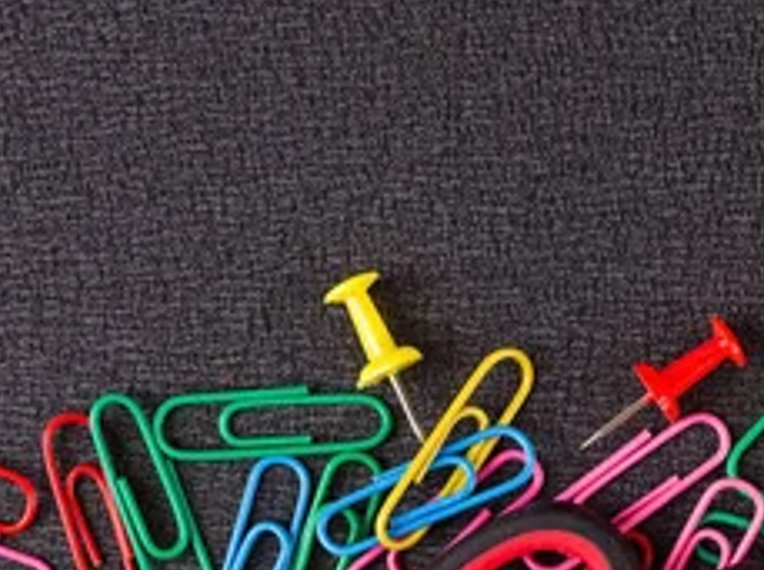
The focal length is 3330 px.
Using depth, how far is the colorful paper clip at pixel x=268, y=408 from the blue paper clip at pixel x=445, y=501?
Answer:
~2.4 cm.
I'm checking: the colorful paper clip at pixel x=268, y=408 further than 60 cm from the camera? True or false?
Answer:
False.
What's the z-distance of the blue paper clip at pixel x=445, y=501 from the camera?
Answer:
~39.6 cm.
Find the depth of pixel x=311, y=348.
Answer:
~39.8 cm.
